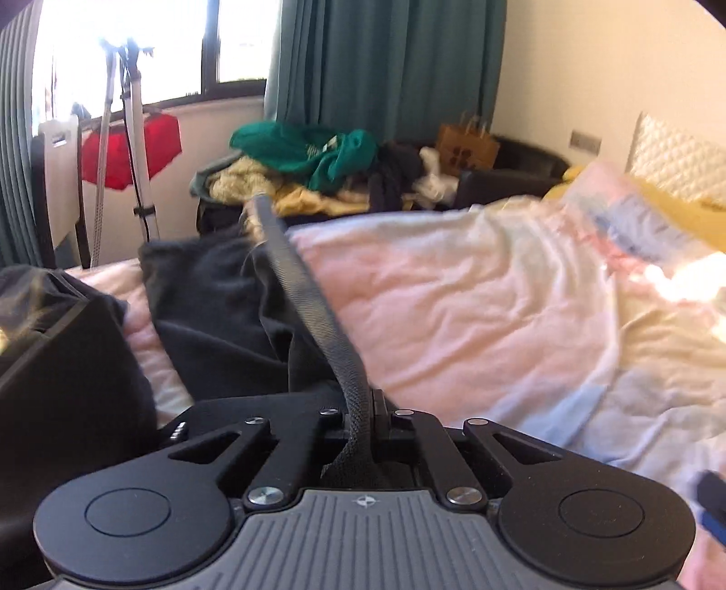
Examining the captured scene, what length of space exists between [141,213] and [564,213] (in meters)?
1.117

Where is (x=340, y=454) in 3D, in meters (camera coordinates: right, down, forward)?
(-0.008, 0.041, 0.096)

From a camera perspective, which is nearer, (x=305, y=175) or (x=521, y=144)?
(x=305, y=175)

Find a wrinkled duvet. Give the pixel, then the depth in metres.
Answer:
[476, 317], 0.366 metres

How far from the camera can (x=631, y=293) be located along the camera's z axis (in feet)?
1.485

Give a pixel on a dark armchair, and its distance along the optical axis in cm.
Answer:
(508, 182), 103.6 cm

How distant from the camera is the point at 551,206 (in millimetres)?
699

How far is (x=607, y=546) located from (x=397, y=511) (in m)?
0.041

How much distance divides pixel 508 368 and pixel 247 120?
4.853ft

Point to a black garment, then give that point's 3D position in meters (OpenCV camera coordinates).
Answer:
[217,317], at (-0.138, 0.000, 0.294)

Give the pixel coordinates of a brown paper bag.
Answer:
(467,145)

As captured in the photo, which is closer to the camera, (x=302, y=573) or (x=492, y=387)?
(x=302, y=573)

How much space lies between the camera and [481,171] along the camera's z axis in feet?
3.421

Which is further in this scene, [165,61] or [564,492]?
[165,61]

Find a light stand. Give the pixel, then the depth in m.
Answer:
(132, 149), 0.684 m

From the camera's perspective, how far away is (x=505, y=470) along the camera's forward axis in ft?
0.221

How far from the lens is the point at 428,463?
0.073 meters

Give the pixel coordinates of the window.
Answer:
(172, 56)

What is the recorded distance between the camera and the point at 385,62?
1261 mm

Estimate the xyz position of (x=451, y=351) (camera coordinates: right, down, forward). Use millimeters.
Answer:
(82, 33, 317)

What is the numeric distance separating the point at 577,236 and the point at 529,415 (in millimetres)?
535

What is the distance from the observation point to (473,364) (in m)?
0.309

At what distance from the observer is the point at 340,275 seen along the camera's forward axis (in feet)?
1.306
